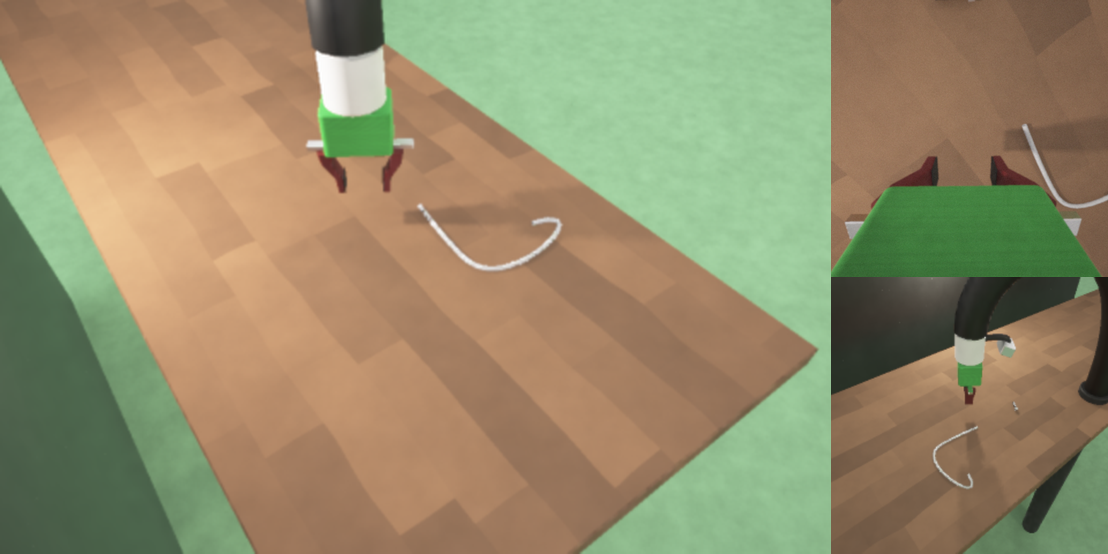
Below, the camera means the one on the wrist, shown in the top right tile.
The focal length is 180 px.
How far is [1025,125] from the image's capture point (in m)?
0.182

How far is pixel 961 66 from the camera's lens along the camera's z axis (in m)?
0.163

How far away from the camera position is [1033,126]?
18.7 centimetres

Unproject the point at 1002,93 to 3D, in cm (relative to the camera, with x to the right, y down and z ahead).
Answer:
(3.2, -4.4, 17.3)

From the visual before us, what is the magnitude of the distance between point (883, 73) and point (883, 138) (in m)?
0.064

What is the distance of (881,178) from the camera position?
0.201m

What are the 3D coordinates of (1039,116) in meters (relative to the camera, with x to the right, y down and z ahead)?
(0.071, -0.023, 0.183)

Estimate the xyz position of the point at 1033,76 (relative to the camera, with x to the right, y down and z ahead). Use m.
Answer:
(0.060, -0.058, 0.169)

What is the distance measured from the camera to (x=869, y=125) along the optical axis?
0.585 ft

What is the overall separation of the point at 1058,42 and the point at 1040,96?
0.048 meters

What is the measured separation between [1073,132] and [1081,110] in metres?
0.024

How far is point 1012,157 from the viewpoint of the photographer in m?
0.199

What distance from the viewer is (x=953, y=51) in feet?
0.519

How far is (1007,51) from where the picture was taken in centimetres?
16.0

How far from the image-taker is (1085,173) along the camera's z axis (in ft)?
0.693
